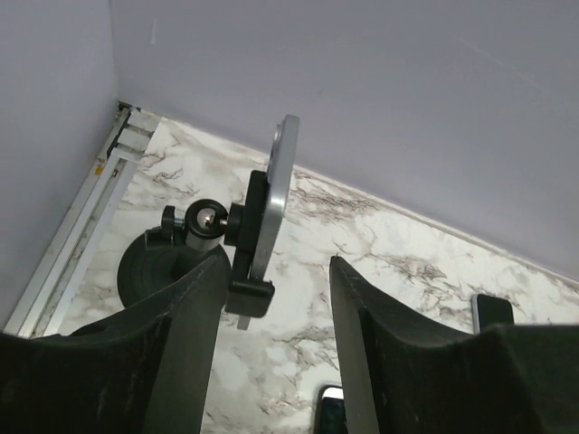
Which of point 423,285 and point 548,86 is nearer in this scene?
point 548,86

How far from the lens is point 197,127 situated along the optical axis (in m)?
0.449

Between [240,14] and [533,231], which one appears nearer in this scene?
[240,14]

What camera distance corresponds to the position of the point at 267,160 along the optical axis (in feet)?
1.530

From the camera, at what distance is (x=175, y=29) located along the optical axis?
0.337 meters

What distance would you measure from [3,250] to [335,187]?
1.202 ft

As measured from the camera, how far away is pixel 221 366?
35.4 centimetres

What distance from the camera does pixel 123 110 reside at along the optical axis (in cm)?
44.1

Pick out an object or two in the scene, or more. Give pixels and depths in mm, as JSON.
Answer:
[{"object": "black phone stand", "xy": [154, 267], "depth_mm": 348}]

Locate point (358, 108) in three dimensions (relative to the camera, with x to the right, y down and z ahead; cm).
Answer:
(7.2, -12.3, 38.4)

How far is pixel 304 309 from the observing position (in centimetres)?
40.9

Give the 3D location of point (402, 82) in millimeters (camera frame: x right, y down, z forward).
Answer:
(107, -135, 344)

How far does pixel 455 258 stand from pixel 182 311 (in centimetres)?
51.9

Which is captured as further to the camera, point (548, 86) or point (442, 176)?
point (442, 176)

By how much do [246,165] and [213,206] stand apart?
0.784 ft

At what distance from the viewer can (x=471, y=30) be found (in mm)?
286

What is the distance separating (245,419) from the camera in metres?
0.344

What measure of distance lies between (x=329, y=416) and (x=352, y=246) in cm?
20.2
